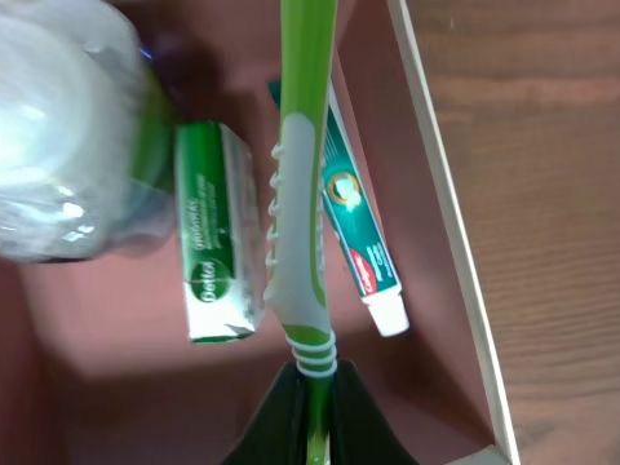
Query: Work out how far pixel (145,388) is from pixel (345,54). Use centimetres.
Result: Somewhere around 20.0 cm.
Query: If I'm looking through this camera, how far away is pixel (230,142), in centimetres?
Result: Close to 17.0 cm.
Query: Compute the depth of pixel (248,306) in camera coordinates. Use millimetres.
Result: It's about 169 mm away.
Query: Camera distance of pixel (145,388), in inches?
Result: Its depth is about 8.5 in.
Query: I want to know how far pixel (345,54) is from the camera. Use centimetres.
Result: Roughly 21.4 cm.
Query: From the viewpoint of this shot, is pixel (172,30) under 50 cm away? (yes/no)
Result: yes
